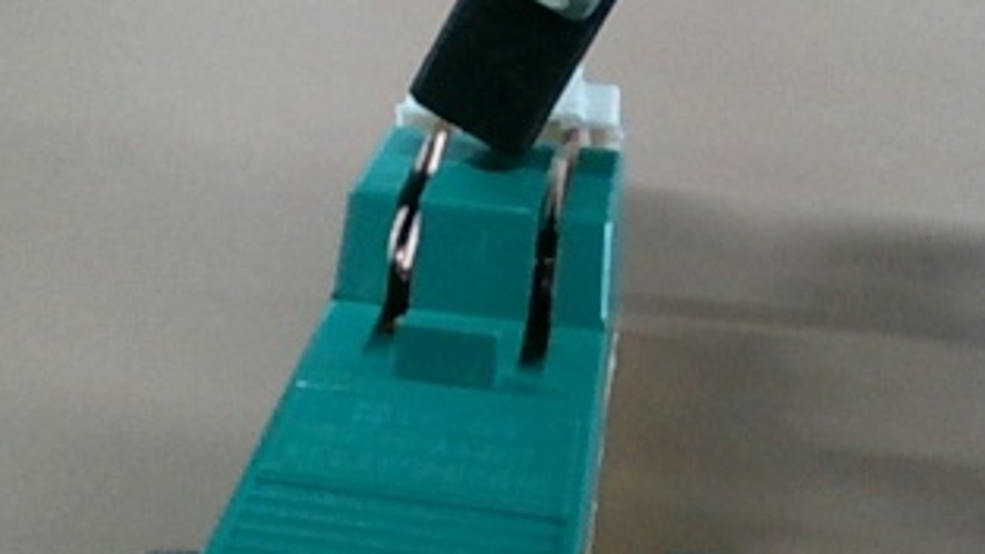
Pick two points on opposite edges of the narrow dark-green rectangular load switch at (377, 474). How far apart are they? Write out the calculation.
True size ~ 4.3 cm
Endpoints: (252, 459), (592, 501)
Size in pixels = sqrt((592 - 252)**2 + (501 - 459)**2) = 343 px
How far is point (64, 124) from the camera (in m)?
0.320
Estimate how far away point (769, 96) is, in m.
0.372
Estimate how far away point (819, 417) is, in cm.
22.4
